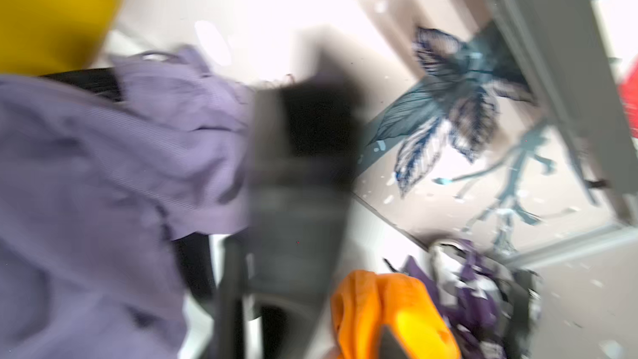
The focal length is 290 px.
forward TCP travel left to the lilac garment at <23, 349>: 4 centimetres
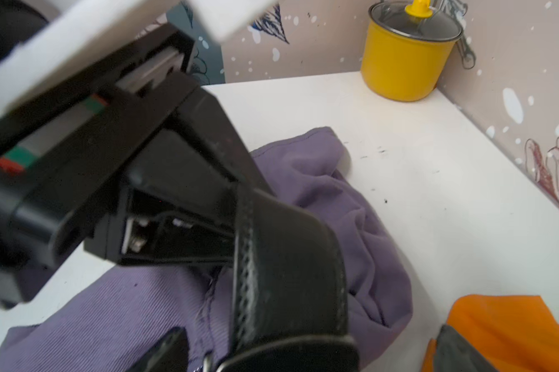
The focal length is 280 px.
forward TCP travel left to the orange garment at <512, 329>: 13 centimetres
